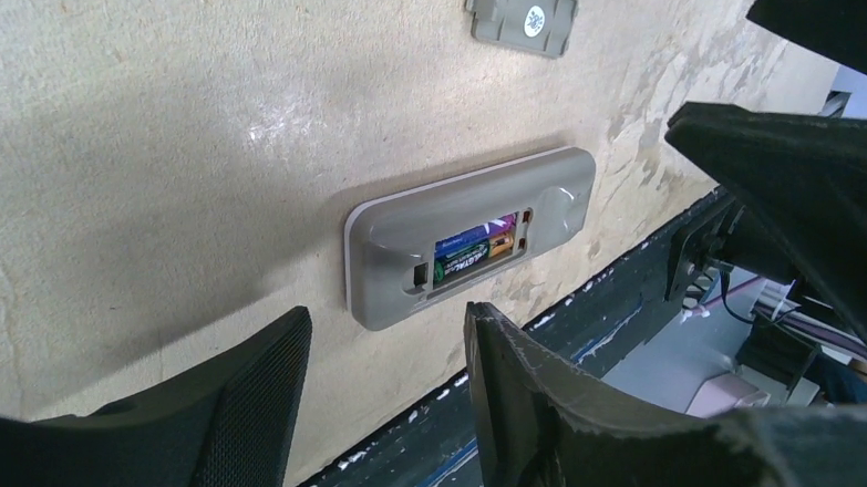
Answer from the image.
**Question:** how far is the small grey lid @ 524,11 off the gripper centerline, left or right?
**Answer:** Roughly 48 mm right for the small grey lid @ 524,11.

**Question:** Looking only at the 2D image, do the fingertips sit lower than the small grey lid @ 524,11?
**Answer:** Yes.

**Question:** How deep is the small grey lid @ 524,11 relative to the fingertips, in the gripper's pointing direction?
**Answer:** Around 98 mm to go.

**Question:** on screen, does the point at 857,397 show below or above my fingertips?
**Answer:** The point at 857,397 appears below the fingertips in the frame.

